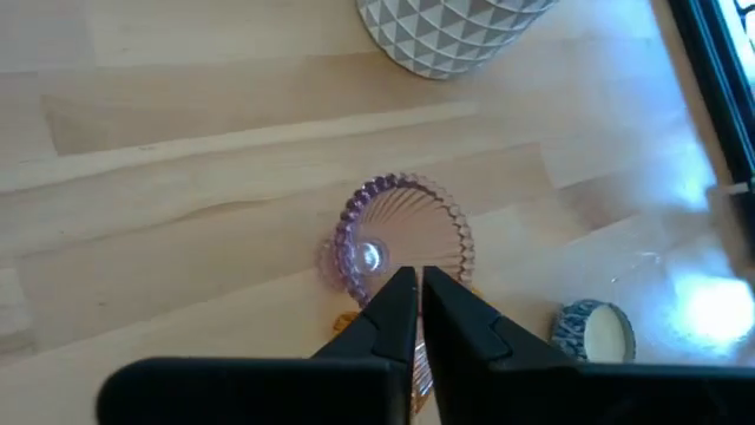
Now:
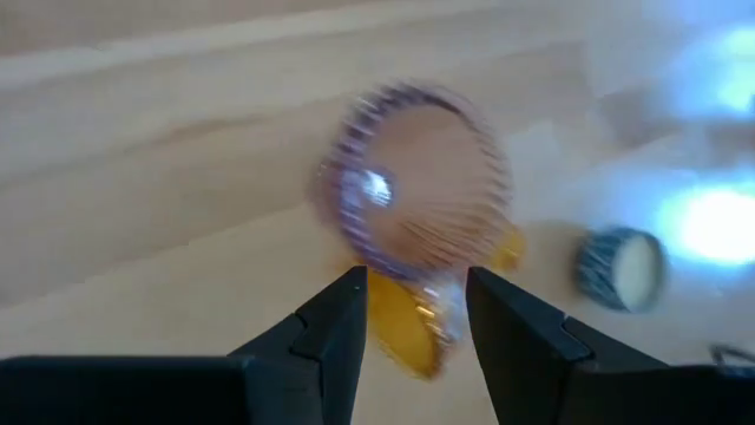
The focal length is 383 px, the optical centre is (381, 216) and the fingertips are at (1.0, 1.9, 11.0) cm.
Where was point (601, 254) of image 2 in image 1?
[570, 324]
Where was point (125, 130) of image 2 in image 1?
[157, 209]
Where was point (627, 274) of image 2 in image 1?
[597, 342]
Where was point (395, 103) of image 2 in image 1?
[380, 185]
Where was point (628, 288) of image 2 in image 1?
[599, 355]
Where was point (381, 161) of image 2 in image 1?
[371, 232]
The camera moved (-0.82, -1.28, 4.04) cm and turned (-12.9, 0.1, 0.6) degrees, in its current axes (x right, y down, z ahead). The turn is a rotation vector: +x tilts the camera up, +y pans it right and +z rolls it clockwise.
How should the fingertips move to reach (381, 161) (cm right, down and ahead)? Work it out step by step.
Same point in image 1: (371, 232)
Lens distortion: small
Corrected for the turn = (371, 232) rotated by (12.9, -0.1, -0.6) degrees = (370, 145)
Shift in y = 145 - 161 = -16 px
Pixels from centre = 145 - 216 = -71 px
Depth = (focal length · move down - pixels from centre · move ahead) / shift = (383 · (-1.28) - (-71) · 4.04) / (-16) = (-490.24 - (-286.84)) / (-16) = -203.4 / (-16) = 12.7 cm
Right of the camera = (x - centre x) · depth / focal length = (381 - 381) · 12.7 / 383 = 0.0 cm
Down from the camera = (y - centre y) · depth / focal length = (161 - 216) · 12.7 / 383 = -1.8 cm
Offset = (right, down, depth) - fingertips = (0.0, -1.8, 12.7) - (1.0, 1.9, 11.0) = (-1.0, -3.7, 1.7) cm
Between the fingers? no
